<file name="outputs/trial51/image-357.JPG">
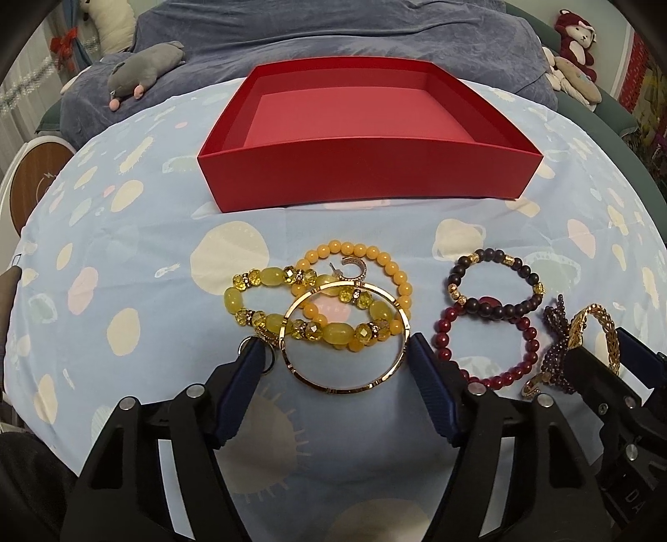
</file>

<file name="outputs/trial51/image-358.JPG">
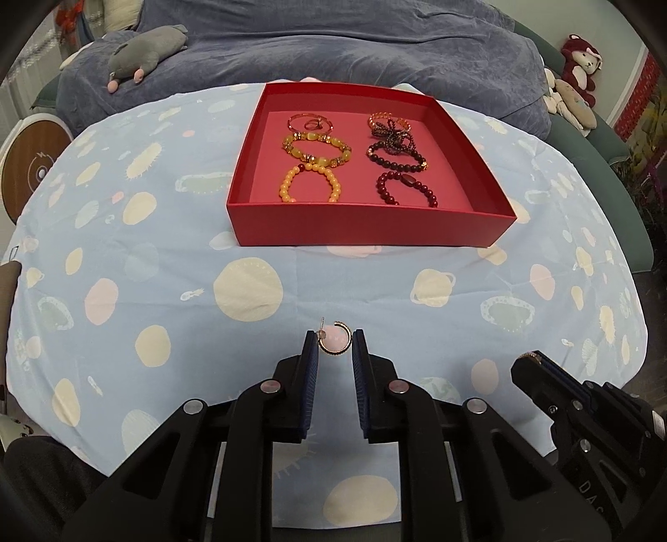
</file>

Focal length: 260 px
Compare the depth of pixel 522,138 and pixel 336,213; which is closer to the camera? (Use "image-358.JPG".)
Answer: pixel 336,213
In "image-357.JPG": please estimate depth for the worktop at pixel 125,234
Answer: 6.5 inches
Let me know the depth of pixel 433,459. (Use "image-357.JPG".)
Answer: 3.5 inches
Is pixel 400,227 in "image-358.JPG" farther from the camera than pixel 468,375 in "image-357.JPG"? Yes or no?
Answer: yes
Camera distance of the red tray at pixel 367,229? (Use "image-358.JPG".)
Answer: 7.5 inches
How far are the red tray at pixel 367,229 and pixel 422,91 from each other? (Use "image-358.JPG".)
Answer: 33.6 inches
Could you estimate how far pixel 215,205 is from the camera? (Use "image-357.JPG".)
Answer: 6.8 inches
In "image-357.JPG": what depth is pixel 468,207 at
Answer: 6.5 inches
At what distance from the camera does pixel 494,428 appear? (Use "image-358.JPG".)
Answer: 2.1 inches
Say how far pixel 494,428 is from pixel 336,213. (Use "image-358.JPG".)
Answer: 6.0 inches
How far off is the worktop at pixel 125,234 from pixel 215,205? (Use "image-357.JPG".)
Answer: 3.6 inches
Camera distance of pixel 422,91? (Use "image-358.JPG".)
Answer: 28.1 inches
